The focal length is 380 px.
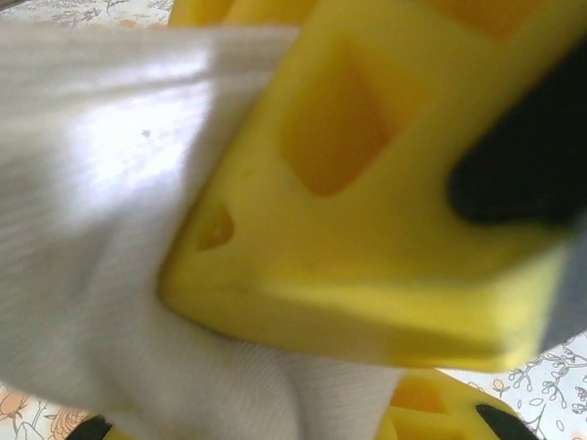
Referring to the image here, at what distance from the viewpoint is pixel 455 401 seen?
0.06 meters

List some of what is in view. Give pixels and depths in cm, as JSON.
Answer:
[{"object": "cream sock", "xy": [81, 244], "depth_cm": 3.3}]

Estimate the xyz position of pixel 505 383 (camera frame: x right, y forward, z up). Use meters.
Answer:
(0.143, 0.255, -0.111)

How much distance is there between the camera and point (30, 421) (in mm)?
198

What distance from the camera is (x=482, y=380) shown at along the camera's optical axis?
0.25 metres

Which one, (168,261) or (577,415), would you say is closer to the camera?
(168,261)

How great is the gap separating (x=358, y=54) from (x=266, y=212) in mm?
14

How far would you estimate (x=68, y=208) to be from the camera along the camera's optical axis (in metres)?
0.03

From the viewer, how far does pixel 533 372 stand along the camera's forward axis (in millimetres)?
264

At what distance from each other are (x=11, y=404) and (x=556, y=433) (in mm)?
324

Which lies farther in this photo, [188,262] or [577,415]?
[577,415]

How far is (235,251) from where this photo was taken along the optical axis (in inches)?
1.26

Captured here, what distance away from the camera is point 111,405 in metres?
0.04

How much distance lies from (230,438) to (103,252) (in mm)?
29

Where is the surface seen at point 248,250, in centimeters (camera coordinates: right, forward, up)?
(-0.4, 3.1, -0.2)

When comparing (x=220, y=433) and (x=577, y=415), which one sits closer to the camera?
(x=220, y=433)

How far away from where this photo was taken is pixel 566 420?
0.25 meters
